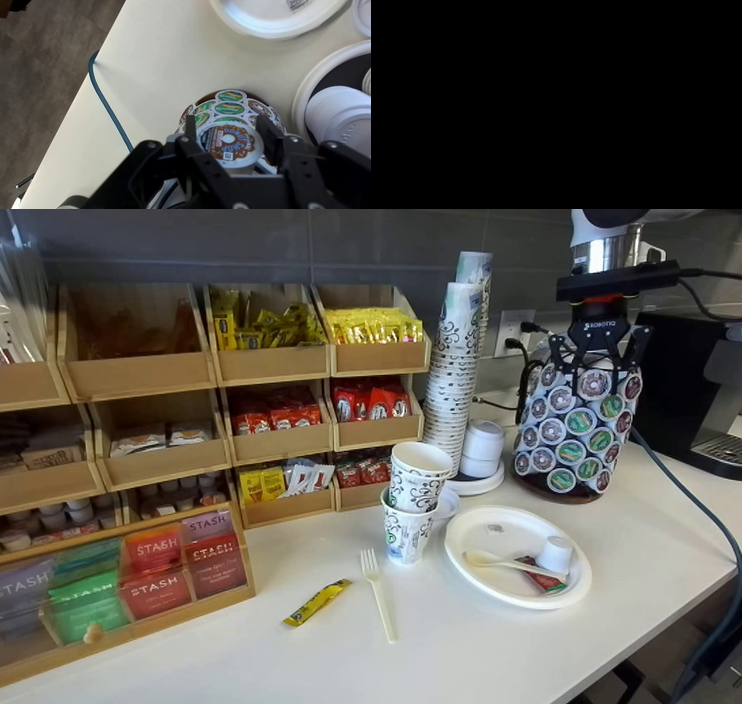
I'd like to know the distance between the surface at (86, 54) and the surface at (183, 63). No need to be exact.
roughly 1250 mm
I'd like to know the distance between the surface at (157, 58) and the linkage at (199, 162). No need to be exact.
roughly 341 mm
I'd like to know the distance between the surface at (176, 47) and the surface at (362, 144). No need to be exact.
roughly 312 mm
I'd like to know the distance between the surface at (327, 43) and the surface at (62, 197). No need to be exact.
roughly 698 mm
